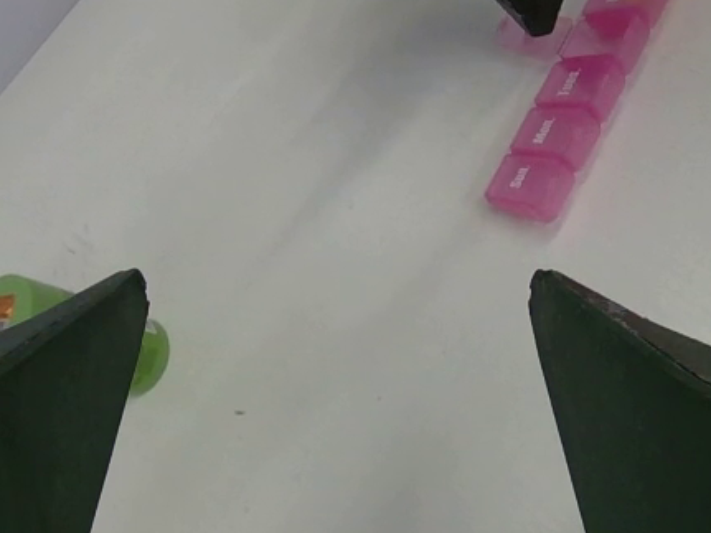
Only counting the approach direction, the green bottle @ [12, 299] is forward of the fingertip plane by 9.1 centimeters.
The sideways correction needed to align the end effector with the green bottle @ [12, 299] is 16.8 centimeters left.
